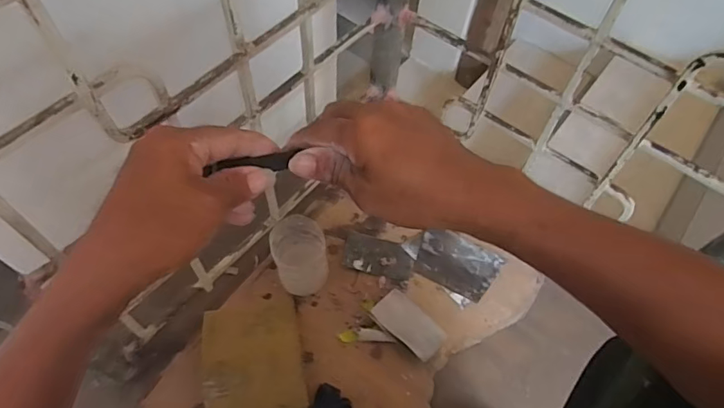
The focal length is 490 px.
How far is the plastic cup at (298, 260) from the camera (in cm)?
75.7
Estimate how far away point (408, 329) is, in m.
0.748
